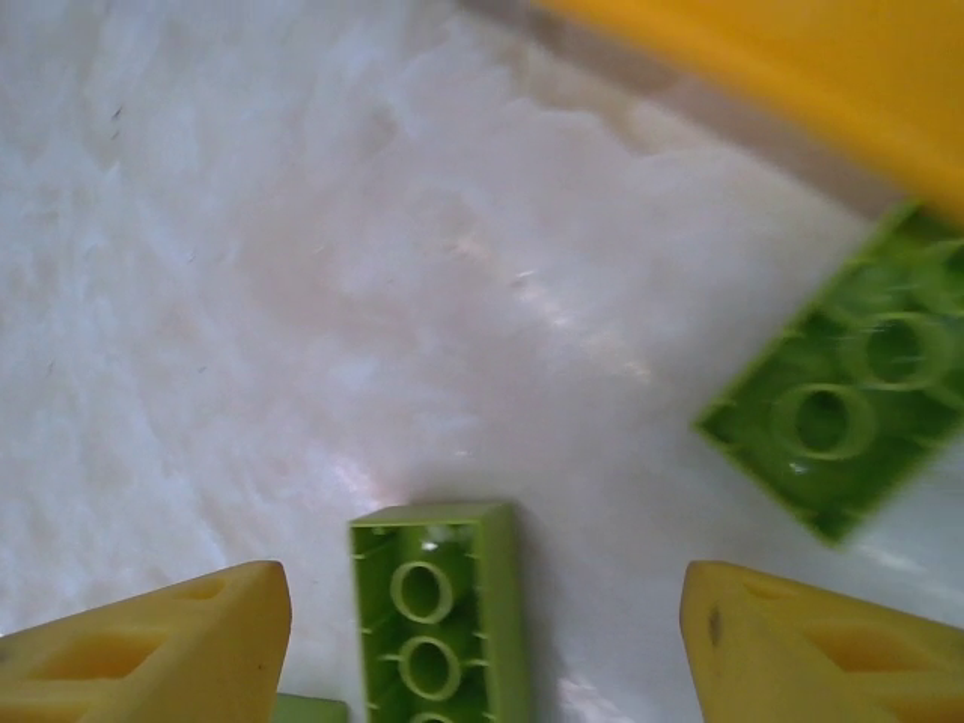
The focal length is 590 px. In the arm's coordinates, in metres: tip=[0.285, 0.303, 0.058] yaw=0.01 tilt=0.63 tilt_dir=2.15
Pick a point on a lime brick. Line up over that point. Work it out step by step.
Lime brick: pixel (439, 618)
Spot straight below the gripper: (558, 533)
Error right in the picture: about -0.020 m
Error up in the picture: about -0.015 m
Picture right, in the arm's axes = (cos(yaw), sin(yaw)) = (cos(0.01), sin(0.01)) = (1.000, 0.010)
Picture up, in the arm's axes = (-sin(yaw), cos(yaw)) = (-0.010, 1.000)
Move = error right * picture right + error up * picture up = -0.020 * (1.000, 0.010) + (-0.015) * (-0.010, 1.000) = (-0.020, -0.015) m
Goal = tip + move = (0.285, 0.303) + (-0.020, -0.015) = (0.265, 0.288) m
Distance to move = sqrt((-0.020)^2 + (-0.015)^2) = 0.025 m
Lined up to begin with (within 0.02 m)? 0.025 >= 0.02, so no
